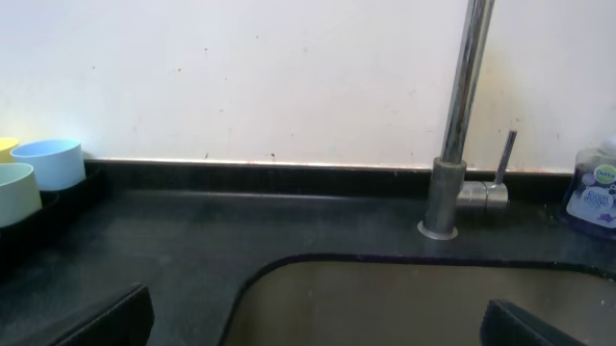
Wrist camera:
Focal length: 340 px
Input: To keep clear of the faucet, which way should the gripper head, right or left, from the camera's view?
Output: Left.
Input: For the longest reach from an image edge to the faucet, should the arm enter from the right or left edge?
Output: Left.
